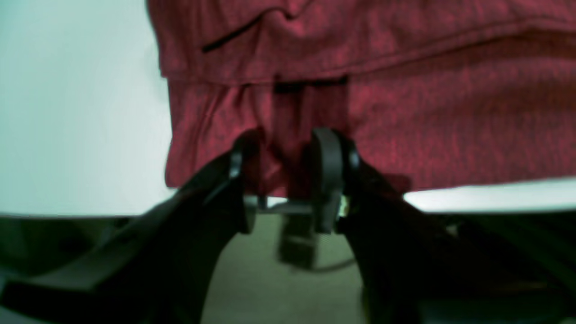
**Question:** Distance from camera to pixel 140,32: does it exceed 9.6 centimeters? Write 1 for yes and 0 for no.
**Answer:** 1

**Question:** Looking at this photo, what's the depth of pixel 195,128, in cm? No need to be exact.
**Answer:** Looks like 12 centimeters.

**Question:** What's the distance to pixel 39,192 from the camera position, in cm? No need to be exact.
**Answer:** Looks like 16 centimeters.

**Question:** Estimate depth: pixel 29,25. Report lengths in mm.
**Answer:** About 130 millimeters from the camera.

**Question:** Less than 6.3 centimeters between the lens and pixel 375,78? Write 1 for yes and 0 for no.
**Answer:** 0

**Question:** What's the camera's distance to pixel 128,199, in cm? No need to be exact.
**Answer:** It's roughly 14 centimeters from the lens.

